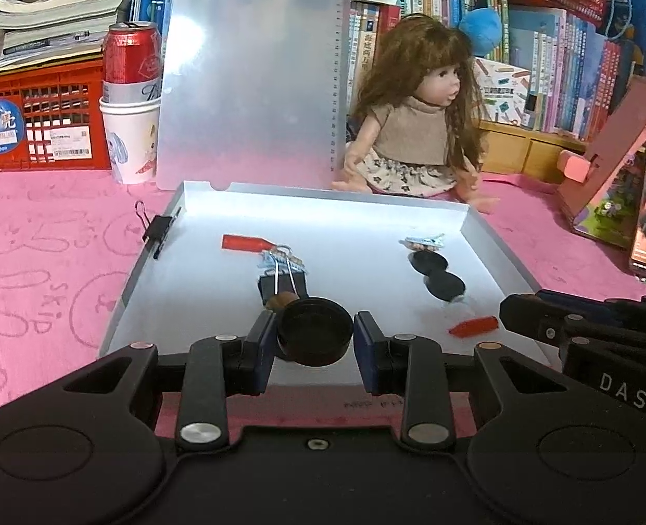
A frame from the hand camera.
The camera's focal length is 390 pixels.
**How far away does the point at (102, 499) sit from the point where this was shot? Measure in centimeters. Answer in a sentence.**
The point at (102, 499) appears at a camera distance of 4.2 centimeters.

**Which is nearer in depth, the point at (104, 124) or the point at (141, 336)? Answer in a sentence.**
Of the point at (104, 124) and the point at (141, 336), nearest the camera position is the point at (141, 336).

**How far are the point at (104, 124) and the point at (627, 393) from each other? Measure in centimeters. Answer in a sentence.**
The Euclidean distance from the point at (104, 124) to the point at (627, 393) measures 48.6 centimeters.

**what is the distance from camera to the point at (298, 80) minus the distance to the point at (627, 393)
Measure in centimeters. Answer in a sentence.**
Measured from the camera, the point at (298, 80) sits behind the point at (627, 393) by 33.5 centimeters.

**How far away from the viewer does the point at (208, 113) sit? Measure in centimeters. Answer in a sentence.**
The distance between the lens and the point at (208, 113) is 40.6 centimeters.

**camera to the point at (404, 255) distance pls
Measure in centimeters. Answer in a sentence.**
Measured from the camera, the point at (404, 255) is 35.4 centimeters away.

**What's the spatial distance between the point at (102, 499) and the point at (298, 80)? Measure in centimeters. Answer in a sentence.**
The 3D distance between the point at (102, 499) and the point at (298, 80) comes to 46.4 centimeters.

